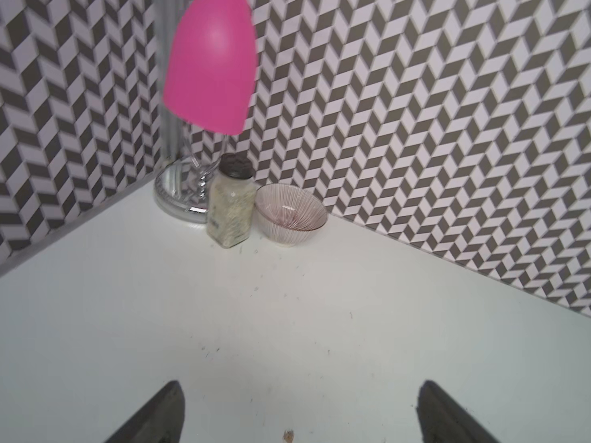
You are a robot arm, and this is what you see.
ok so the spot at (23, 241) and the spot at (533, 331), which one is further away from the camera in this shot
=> The spot at (533, 331)
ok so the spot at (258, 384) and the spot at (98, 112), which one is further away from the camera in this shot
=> The spot at (98, 112)
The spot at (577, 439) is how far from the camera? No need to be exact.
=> 31 cm
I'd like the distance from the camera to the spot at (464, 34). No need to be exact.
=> 39 cm
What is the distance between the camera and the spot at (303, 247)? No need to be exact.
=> 44 cm
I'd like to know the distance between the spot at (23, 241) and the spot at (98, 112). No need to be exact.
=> 19 cm
